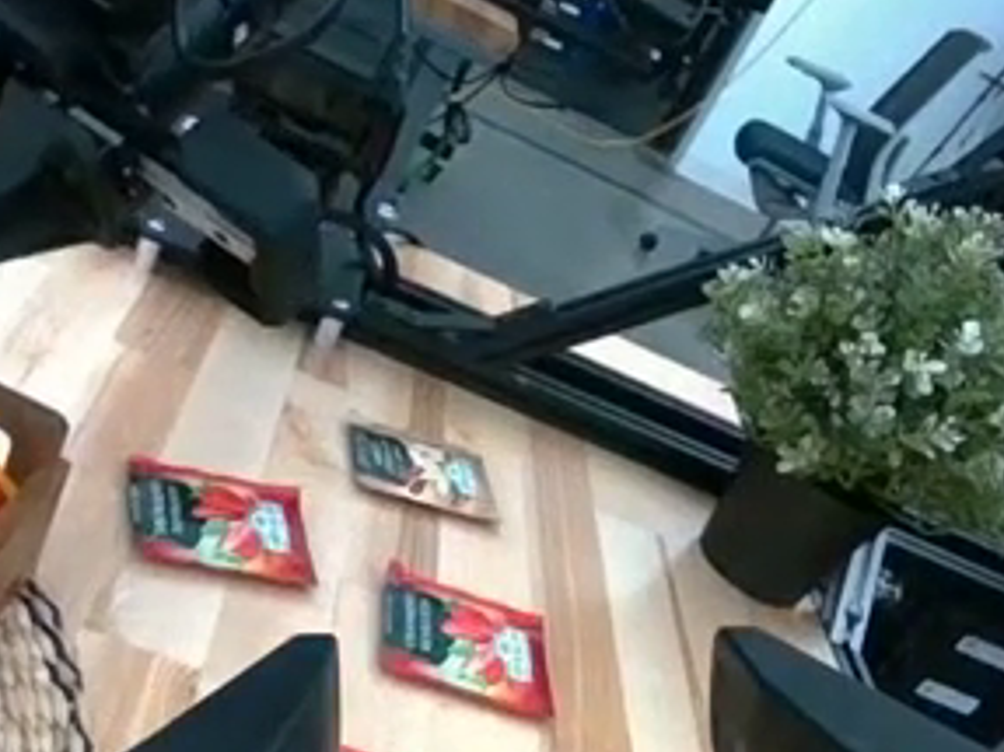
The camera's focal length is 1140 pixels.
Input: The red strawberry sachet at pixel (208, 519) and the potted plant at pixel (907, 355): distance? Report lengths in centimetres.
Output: Somewhere around 31.5 cm.
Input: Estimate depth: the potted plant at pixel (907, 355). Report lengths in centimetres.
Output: 50.5 cm or so.
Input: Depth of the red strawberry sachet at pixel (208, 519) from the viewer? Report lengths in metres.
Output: The depth is 0.465 m.
